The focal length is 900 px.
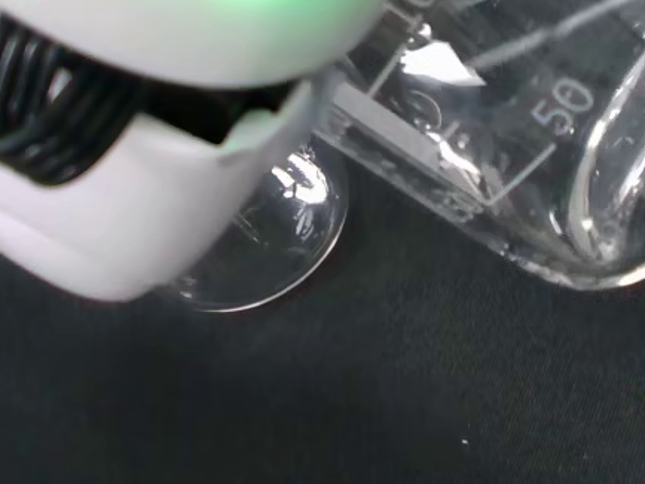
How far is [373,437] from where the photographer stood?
0.653ft

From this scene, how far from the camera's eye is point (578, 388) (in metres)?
0.19

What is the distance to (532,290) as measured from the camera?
207 mm

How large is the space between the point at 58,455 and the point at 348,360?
0.07 metres

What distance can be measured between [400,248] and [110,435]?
8.4cm

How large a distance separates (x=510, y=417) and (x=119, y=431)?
0.302 ft

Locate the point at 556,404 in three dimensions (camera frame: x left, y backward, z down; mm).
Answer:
(-49, -192, 34)

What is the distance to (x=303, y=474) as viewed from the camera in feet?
0.65

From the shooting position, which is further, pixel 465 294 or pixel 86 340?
pixel 86 340

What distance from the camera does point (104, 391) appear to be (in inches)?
8.83

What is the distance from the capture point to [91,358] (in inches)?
9.07

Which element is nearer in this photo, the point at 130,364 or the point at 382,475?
the point at 382,475

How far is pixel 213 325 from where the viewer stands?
0.738 ft

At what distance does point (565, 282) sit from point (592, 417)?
3.2 cm

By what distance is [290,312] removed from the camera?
0.725 ft

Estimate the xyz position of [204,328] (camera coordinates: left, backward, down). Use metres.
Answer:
(0.030, -0.226, 0.022)

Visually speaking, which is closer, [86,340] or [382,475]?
[382,475]

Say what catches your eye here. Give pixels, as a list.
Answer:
- held beaker (555, 109)
- standing beaker (265, 242)
